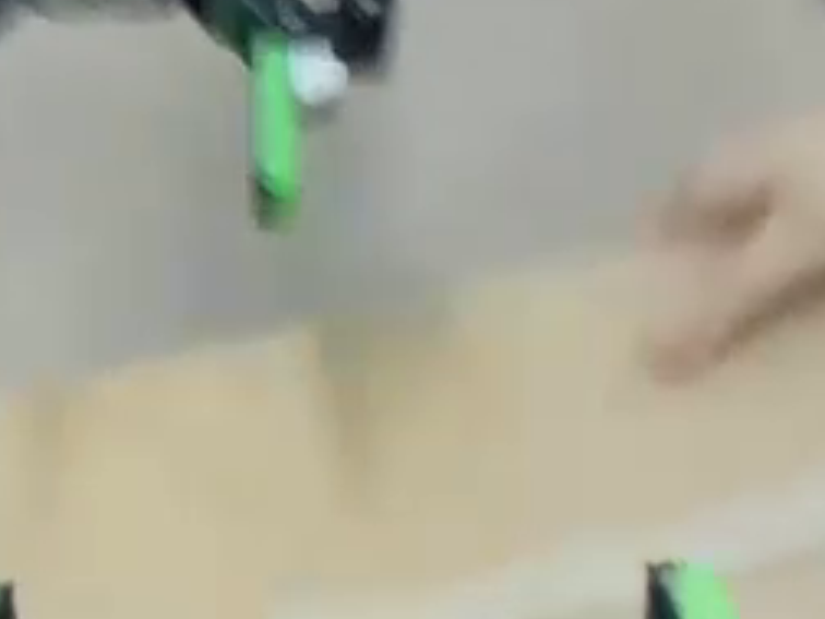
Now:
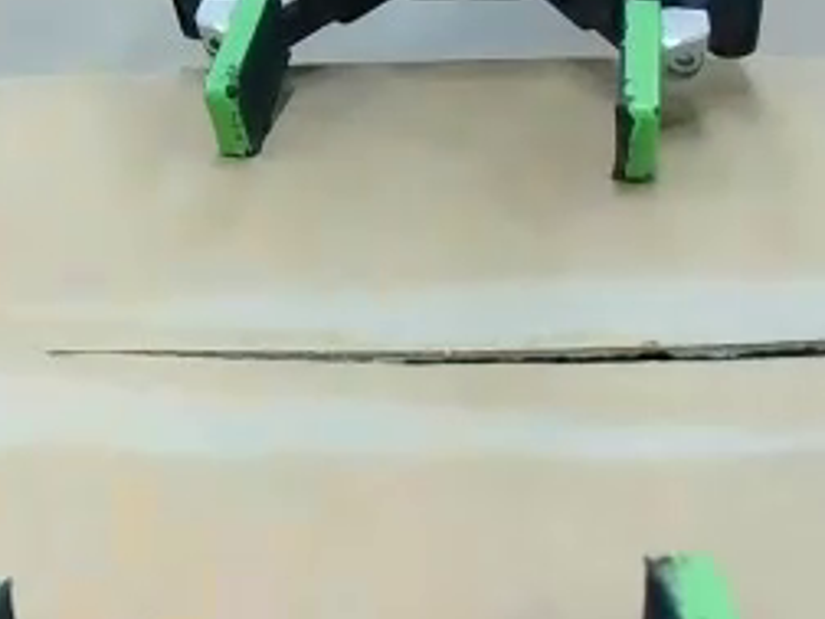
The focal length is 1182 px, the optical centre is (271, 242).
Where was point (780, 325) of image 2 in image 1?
hidden
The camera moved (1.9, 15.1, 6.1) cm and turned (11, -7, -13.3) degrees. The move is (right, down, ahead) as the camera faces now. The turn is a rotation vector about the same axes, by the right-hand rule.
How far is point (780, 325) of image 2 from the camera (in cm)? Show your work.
Same point in image 1: hidden, so can't triangulate
Depth ≈ 18.6 cm
